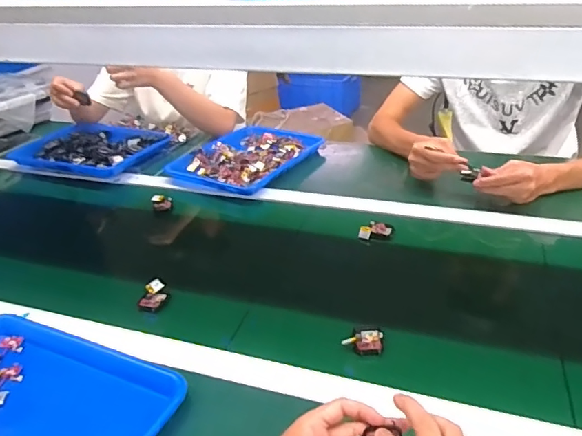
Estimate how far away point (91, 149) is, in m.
1.14
